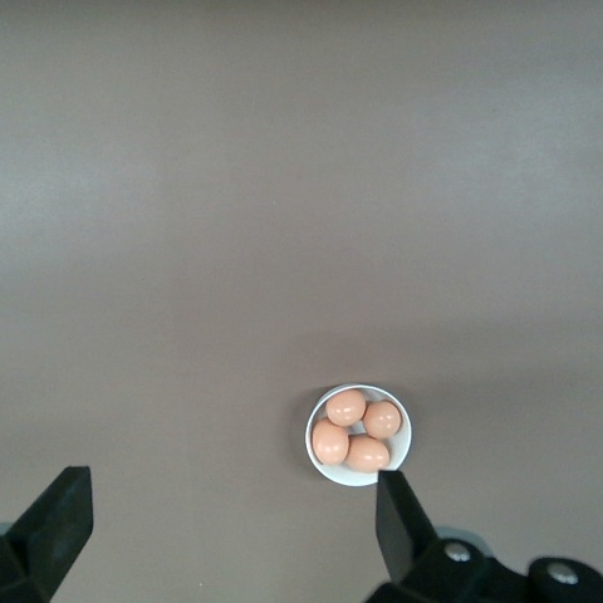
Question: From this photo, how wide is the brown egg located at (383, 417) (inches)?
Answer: 1.6 inches

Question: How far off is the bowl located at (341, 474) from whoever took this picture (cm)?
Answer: 55.6 centimetres

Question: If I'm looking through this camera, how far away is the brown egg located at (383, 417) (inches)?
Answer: 21.4 inches

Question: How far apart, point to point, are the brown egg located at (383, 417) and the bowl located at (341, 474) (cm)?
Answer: 8.3 centimetres

